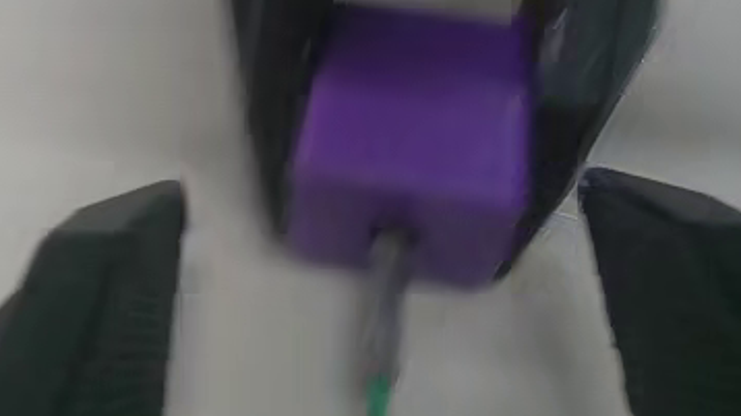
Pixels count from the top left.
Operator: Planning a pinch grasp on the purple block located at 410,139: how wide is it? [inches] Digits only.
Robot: 1.2
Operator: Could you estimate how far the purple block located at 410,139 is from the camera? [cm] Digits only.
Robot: 10.8
